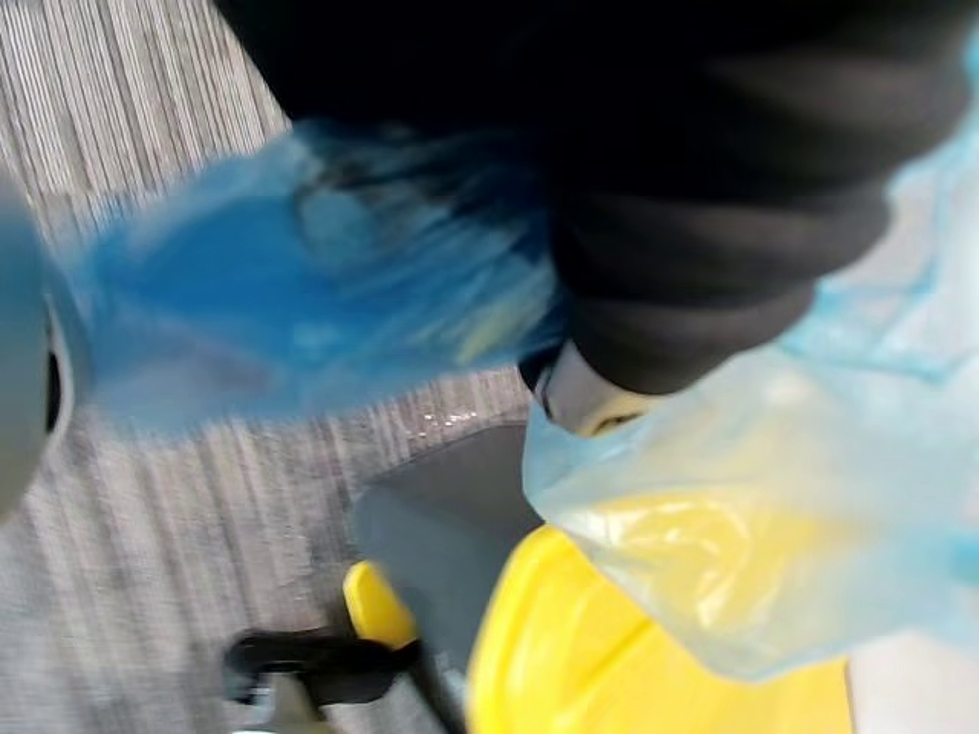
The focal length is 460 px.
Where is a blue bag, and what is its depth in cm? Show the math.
Pixel: (291, 308)
Edges: (283, 135), (342, 410)
Span in the image = √((342 - 283)² + (410 - 135)²) = 281 px
Real span ≈ 5.2 cm
Distance = focal length × real span / span in the image = 460 × 5.2 / 281 = 8.5 cm
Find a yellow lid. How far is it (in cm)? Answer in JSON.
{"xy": [614, 658], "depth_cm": 21.4}
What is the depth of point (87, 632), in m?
0.423
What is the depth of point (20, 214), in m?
0.082
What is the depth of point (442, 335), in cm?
8.7
